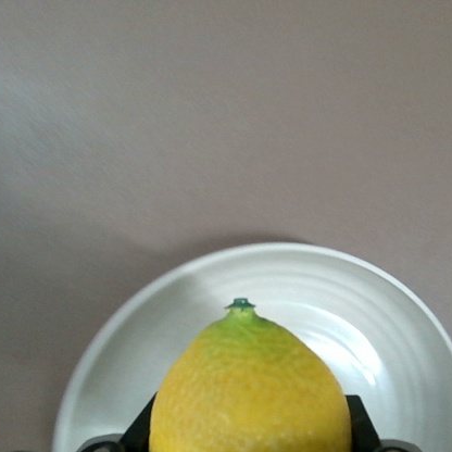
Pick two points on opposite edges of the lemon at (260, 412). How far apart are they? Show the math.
Actual size ≈ 5.7 cm
Opposite edges: (151, 412), (348, 412)
Size in the image = 348 − 151 = 197 px
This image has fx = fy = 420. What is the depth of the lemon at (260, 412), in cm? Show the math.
Depth = focal length × actual size / size in the image = 420 × 5.7 / 197 = 12.2 cm
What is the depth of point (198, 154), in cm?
20.7
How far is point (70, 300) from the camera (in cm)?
20.0
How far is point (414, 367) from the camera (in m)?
0.217
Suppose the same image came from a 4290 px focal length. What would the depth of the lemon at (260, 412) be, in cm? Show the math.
Depth = focal length × actual size / size in the image = 4290 × 5.7 / 197 = 124.1 cm
